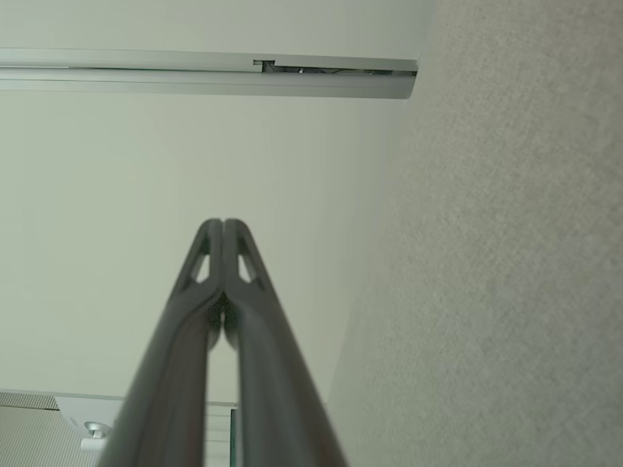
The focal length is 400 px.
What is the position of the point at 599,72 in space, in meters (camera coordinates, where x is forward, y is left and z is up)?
(0.180, -0.116, 0.066)

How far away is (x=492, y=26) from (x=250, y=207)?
0.588 metres

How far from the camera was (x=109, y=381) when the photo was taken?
1142 millimetres

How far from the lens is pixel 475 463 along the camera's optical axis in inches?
10.53

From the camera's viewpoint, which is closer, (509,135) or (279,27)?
(509,135)

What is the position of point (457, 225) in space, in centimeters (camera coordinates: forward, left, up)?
(28.9, -9.4, 0.6)

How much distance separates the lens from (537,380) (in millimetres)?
217

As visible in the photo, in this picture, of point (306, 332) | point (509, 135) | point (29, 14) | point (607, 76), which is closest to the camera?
point (607, 76)

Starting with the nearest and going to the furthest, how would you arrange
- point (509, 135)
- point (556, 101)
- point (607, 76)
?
point (607, 76) < point (556, 101) < point (509, 135)

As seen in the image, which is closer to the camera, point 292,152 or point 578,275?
point 578,275

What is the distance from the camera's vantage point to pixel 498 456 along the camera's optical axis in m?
0.246

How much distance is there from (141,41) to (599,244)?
64.1 cm

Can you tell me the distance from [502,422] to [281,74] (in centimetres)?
56.2

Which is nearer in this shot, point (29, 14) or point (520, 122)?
point (520, 122)

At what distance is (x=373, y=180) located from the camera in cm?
76.9

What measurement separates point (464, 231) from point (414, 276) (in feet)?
0.272

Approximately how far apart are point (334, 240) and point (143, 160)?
1.376ft

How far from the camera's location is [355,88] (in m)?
0.664

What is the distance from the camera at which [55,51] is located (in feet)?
1.872

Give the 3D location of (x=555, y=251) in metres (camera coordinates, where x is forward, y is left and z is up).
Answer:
(0.206, -0.109, -0.008)

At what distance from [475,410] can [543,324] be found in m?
0.084

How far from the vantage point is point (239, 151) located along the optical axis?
2.334 ft

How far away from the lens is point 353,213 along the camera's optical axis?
0.814 metres
